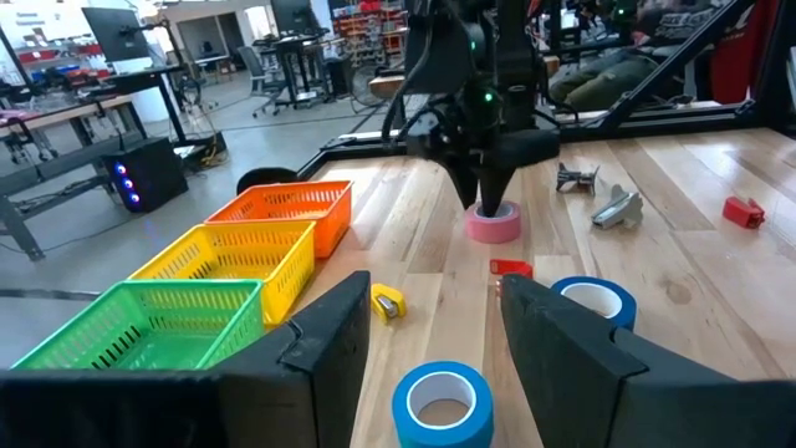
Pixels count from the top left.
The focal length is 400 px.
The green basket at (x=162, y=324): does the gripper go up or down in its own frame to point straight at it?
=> down
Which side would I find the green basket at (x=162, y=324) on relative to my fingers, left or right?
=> left
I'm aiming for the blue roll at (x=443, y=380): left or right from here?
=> right
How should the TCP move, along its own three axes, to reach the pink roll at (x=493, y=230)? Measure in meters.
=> right: 0.088, down: 0.097 and forward: 0.313
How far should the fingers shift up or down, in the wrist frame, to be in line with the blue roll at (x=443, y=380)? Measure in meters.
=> down: 0.128
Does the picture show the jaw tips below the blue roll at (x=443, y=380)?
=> no
